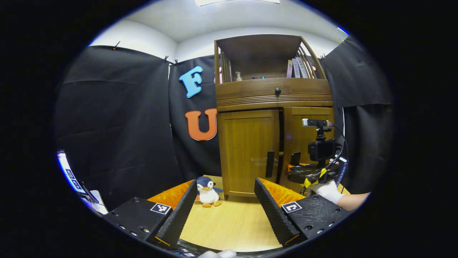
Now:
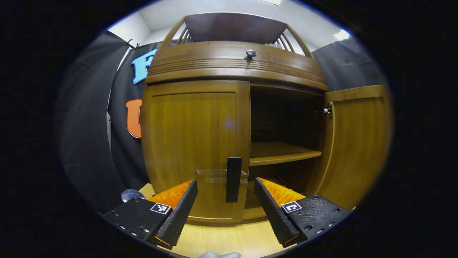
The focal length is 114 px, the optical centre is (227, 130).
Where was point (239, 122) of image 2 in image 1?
[274, 133]
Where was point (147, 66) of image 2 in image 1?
[196, 83]
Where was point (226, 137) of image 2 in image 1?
[267, 141]
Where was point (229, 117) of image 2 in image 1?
[269, 130]
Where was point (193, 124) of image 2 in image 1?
[251, 135]
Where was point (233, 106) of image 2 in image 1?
[270, 125]
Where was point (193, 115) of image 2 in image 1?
[250, 130]
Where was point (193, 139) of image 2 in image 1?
[251, 142]
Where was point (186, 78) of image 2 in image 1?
[244, 110]
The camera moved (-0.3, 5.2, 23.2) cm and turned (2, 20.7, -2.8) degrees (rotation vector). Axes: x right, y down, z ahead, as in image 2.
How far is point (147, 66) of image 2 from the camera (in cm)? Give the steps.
Match in image 1: (196, 83)
Lens distortion: too large to triangulate
Estimated depth ~ 55.3 cm
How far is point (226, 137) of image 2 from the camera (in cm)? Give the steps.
Match in image 1: (267, 141)
Lens distortion: small
With the camera's turn undone = (267, 141) rotated by (-2, -20.7, 2.8) degrees = (224, 145)
Disparity in y = 145 - 137 = 8 px, too small to triangulate
Estimated depth ~ 23.5 cm
